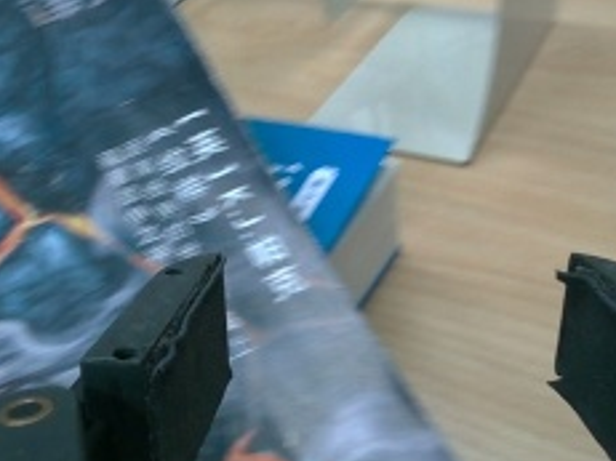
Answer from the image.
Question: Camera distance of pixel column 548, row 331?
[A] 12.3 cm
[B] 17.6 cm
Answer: [B] 17.6 cm

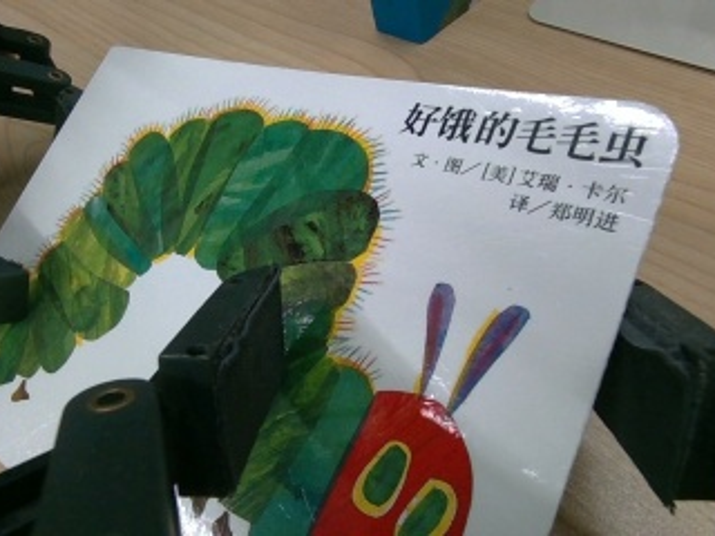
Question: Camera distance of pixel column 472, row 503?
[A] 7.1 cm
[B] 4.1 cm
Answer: [A] 7.1 cm

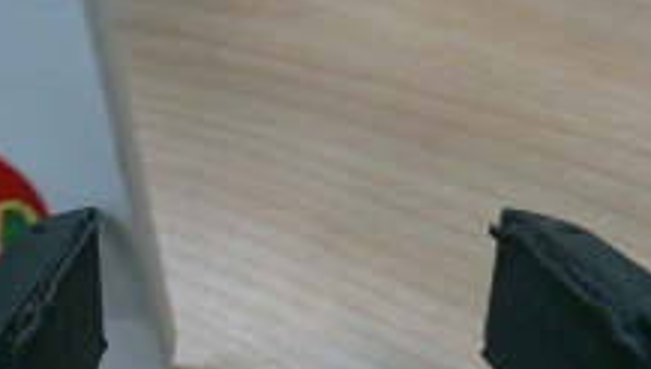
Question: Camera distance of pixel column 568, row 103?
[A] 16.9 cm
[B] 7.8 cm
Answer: [A] 16.9 cm

